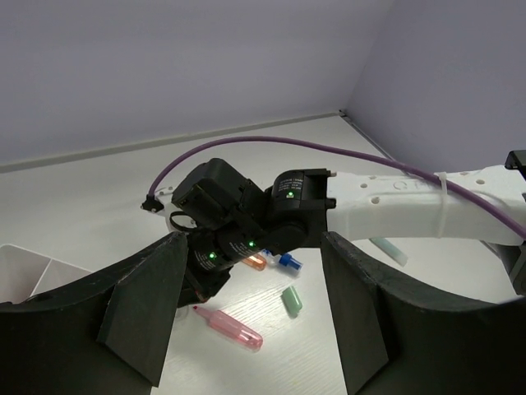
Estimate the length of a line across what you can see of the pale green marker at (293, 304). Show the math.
Real span ~ 4.3 cm
Endpoints: (286, 289), (298, 313)
Span in the image = sqrt((298 - 286)**2 + (313 - 289)**2) = 27 px
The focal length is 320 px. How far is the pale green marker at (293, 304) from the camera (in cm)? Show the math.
Depth = focal length * real span / span in the image = 320 * 4.3 / 27 = 51.0 cm
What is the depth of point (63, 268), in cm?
38.8
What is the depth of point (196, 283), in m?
0.39
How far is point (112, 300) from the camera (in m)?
0.08
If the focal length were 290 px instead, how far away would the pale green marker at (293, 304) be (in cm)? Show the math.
Depth = focal length * real span / span in the image = 290 * 4.3 / 27 = 46.2 cm
